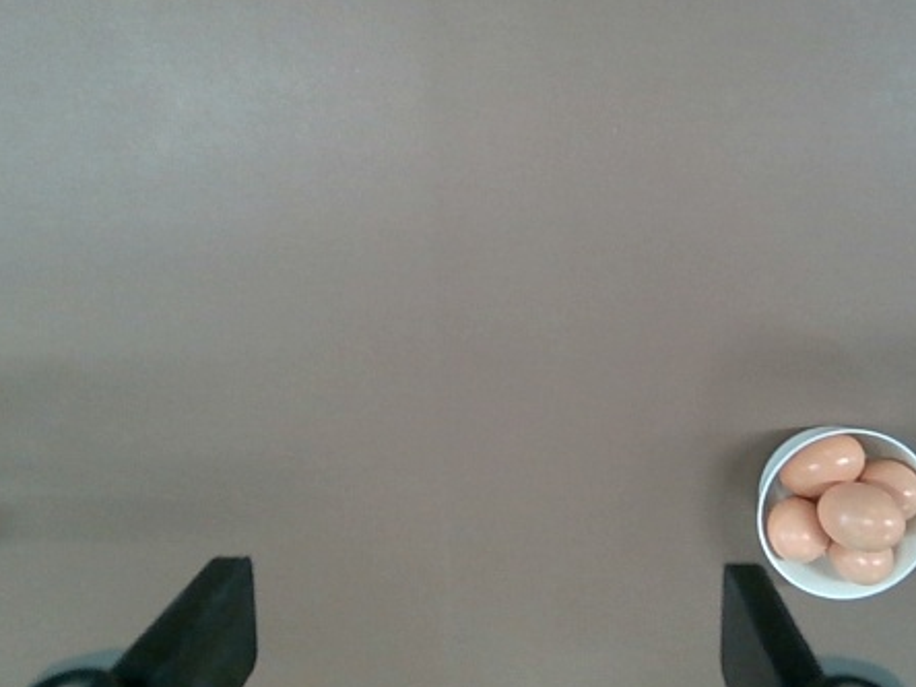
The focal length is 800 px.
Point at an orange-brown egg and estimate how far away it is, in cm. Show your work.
Location: (797, 535)
Edge pixels: (783, 503), (808, 561)
Span in the image = √((808 - 783)² + (561 - 503)²) = 63 px
Actual span ≈ 4.1 cm
Distance from the camera = focal length · actual span / span in the image = 800 · 4.1 / 63 = 52.1 cm
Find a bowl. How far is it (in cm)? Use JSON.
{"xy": [815, 576], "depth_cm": 54.1}
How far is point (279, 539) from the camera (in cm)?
58.9
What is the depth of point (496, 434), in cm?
57.5
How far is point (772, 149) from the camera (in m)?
0.54
